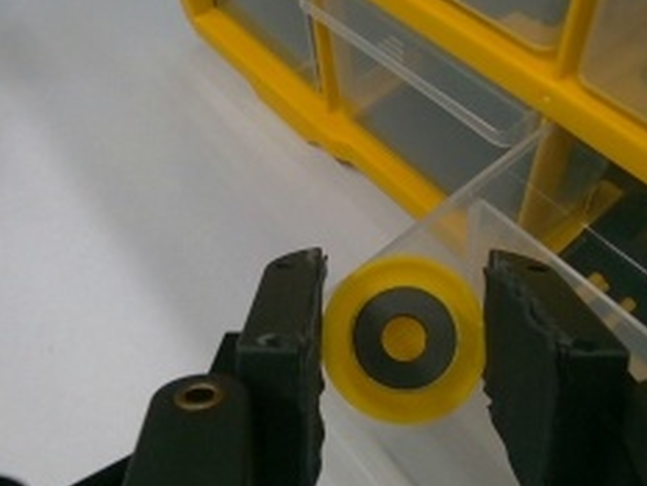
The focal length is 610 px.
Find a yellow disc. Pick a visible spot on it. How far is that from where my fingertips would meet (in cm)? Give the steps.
Where the fingertips would meet: pixel (391, 287), depth ≈ 11.2 cm
Yellow disc: pixel (406, 404), depth ≈ 8.9 cm
Ahead = object depth − fingertip depth = 8.9 − 11.2 = -2.3 cm
Right of the fingertips ≈ 0.1 cm
Down from the fingertips ≈ 1.6 cm
Distance = √(ahead² + right² + down²) = √((-2.3)² + 0.1² + 1.6²) = 2.8 cm
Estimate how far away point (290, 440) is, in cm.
6.7
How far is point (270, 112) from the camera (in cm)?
34.4
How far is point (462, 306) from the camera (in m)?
0.091
